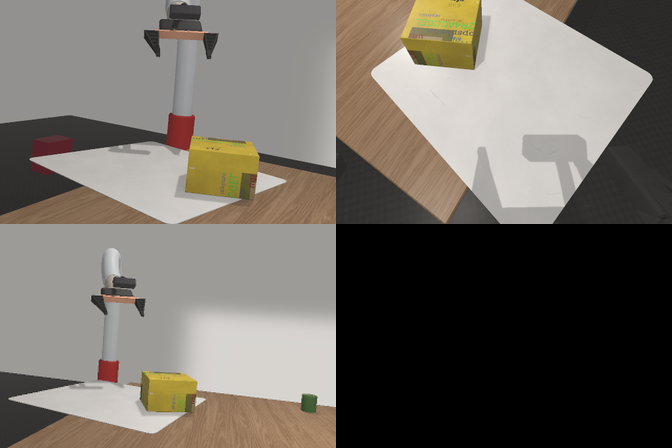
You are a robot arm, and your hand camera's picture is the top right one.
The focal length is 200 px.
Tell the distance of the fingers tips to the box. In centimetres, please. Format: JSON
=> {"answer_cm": 25.9}
